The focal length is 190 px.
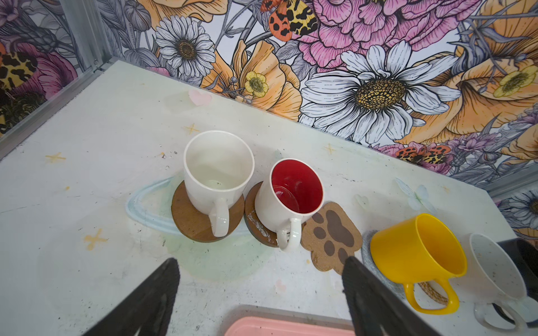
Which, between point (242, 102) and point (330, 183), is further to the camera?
point (242, 102)

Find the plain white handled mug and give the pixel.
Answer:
(218, 171)

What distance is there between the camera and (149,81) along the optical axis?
41.2 cm

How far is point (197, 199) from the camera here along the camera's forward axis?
0.223 m

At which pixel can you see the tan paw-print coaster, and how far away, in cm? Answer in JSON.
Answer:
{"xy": [332, 232], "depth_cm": 34.0}

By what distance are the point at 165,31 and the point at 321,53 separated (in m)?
0.330

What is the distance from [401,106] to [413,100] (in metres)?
0.024

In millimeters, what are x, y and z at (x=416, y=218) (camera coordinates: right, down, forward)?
(235, 79, 287)

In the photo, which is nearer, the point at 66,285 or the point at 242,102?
the point at 66,285

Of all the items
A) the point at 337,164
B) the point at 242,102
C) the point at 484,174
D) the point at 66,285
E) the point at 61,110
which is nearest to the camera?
the point at 66,285

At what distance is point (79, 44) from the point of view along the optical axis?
39.5 centimetres

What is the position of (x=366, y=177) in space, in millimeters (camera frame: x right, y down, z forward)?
(258, 36, 465)

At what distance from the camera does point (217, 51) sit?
1.367 feet

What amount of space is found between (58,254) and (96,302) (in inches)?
2.77

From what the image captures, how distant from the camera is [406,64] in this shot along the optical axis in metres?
0.389

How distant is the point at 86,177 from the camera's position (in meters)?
0.271

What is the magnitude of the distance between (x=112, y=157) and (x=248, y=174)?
0.229m

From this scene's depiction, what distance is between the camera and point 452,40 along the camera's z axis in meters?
0.351

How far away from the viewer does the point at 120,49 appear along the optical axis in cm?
43.7
